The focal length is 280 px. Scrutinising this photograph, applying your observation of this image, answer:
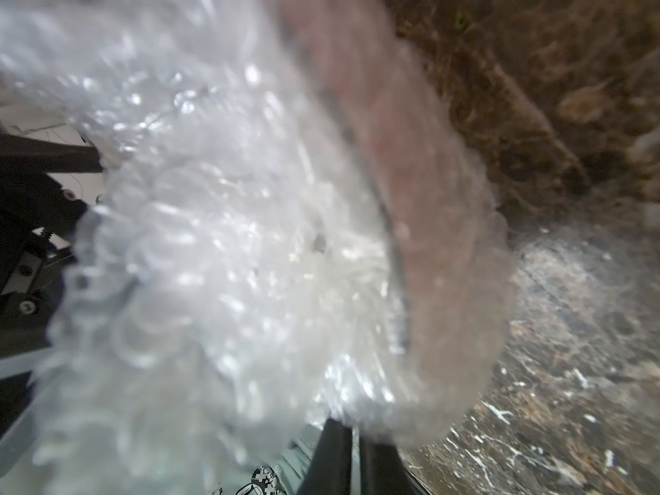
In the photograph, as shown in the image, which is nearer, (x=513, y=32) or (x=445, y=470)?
(x=513, y=32)

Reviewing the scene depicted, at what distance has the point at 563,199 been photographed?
0.071 m

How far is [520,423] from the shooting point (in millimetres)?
126

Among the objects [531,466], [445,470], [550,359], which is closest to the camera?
[550,359]

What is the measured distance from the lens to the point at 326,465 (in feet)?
0.207

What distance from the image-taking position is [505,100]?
0.070 metres

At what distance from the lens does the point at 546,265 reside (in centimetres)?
8.3

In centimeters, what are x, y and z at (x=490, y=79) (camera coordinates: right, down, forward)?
(4.3, -4.2, 7.0)

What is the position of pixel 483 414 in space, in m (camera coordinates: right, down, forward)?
(0.083, 0.084, 0.143)

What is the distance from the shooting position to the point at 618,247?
0.067m

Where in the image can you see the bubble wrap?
[217,257]

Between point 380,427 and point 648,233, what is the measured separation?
0.268 feet

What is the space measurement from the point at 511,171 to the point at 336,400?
0.078 meters

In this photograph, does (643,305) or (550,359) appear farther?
(550,359)

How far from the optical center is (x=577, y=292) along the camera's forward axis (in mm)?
80

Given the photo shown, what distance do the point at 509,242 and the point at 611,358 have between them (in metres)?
0.048

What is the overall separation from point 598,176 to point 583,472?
129 millimetres

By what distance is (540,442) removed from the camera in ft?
0.404
